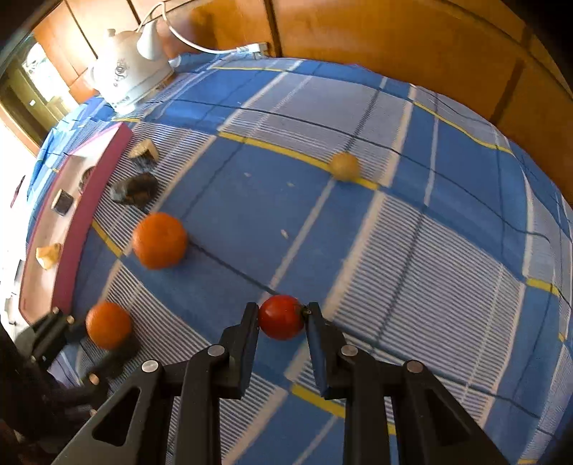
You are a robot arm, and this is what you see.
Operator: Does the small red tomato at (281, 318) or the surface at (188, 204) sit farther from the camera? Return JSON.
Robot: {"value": "surface at (188, 204)"}
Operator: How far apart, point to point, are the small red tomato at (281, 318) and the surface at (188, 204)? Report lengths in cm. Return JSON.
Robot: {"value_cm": 12.9}
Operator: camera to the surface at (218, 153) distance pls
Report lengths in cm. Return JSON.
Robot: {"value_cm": 19.2}
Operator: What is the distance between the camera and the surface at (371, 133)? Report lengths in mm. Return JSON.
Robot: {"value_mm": 178}
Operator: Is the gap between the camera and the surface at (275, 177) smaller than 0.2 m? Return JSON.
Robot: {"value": true}
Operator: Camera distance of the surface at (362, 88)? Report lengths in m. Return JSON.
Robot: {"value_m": 0.205}
